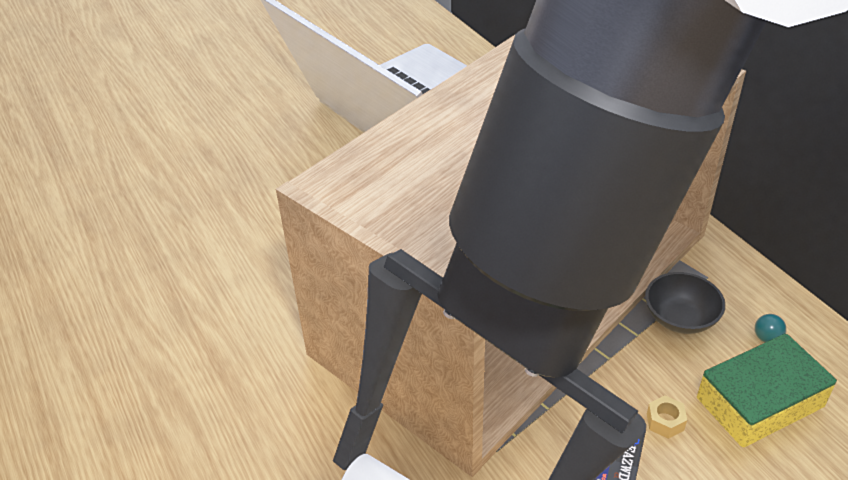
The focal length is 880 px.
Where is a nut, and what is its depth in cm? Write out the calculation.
Position in the image: (669, 409)
Opposite edges: (647, 410), (685, 423)
Span in the image = √((685 - 647)² + (423 - 410)²) = 40 px
Physical span ≈ 3.6 cm
Depth = focal length × physical span / span in the image = 880 × 3.6 / 40 = 79.2 cm
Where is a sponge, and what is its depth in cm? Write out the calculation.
Position in the image: (765, 389)
Opposite edges: (713, 414), (818, 362)
Span in the image = √((818 - 713)² + (414 - 362)²) = 117 px
Physical span ≈ 11.0 cm
Depth = focal length × physical span / span in the image = 880 × 11.0 / 117 = 82.7 cm
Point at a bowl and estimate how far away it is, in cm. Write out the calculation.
Position in the image: (685, 302)
Opposite edges: (649, 285), (718, 319)
Span in the image = √((718 - 649)² + (319 - 285)²) = 77 px
Physical span ≈ 7.7 cm
Depth = focal length × physical span / span in the image = 880 × 7.7 / 77 = 88.0 cm
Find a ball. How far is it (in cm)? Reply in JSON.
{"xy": [769, 327], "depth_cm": 87.2}
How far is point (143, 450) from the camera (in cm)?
82.0
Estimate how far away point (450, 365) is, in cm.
70.6
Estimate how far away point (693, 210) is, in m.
0.986
